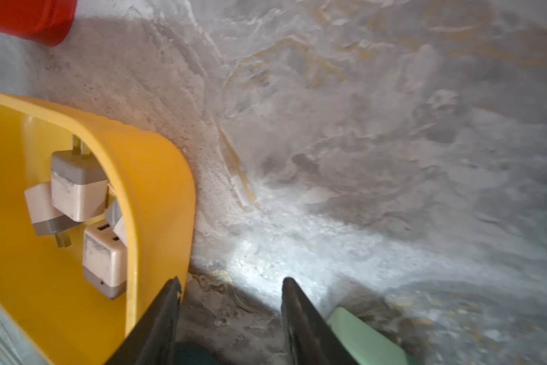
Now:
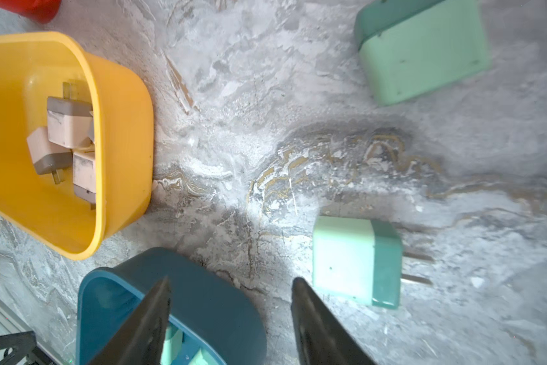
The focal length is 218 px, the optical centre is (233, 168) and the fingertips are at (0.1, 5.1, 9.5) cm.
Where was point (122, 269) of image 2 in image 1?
out of view
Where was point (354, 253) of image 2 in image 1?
out of view
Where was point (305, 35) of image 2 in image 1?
[465, 155]
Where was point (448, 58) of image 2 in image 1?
out of view
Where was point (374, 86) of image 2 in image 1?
out of view
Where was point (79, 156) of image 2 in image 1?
[92, 238]
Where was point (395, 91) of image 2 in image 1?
out of view
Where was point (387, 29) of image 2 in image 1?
out of view
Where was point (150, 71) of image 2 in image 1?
[193, 141]
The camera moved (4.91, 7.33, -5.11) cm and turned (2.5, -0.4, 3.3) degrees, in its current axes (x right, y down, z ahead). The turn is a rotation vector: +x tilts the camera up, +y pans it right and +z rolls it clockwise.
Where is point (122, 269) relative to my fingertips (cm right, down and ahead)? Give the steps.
In image 1: out of view, so can't triangulate
Depth by eye: about 16.9 cm
Right of the camera: about -8.7 cm
Down from the camera: about 7.3 cm
From the fingertips = (right, down, depth) - fingertips = (-8.7, 7.3, 16.9) - (0.1, 5.1, 9.5) = (-8.8, 2.2, 7.4) cm
Between the fingers? no
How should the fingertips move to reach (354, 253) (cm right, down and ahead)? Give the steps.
In image 1: out of view, so can't triangulate
Depth by eye: about 12.1 cm
Right of the camera: about 6.8 cm
Down from the camera: about 4.4 cm
From the fingertips = (right, down, depth) - fingertips = (6.8, 4.4, 12.1) - (0.1, 5.1, 9.5) = (6.7, -0.7, 2.6) cm
Between the fingers? no
